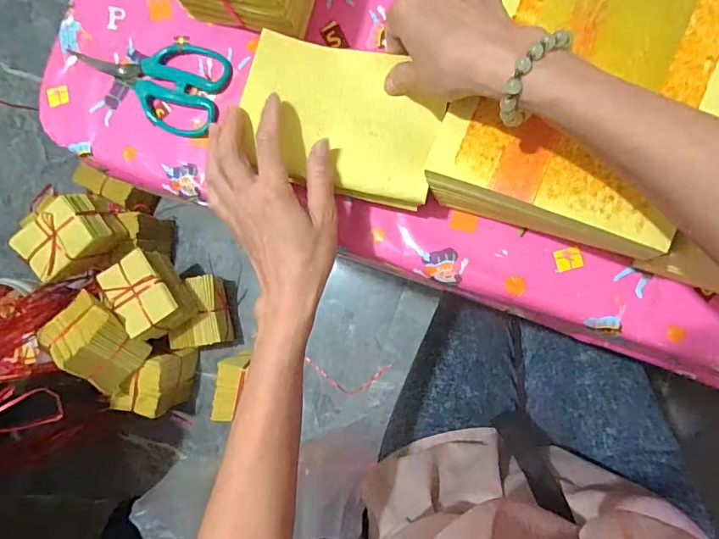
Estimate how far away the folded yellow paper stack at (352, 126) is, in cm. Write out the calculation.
Endpoints: (241, 95), (435, 138)
Actual size ~ 15.7 cm
Apparent size = sqrt((435 - 241)**2 + (138 - 95)**2) = 199 px
Focal length ~ 480 px
Distance = focal length * actual size / apparent size = 480 * 15.7 / 199 = 37.9 cm
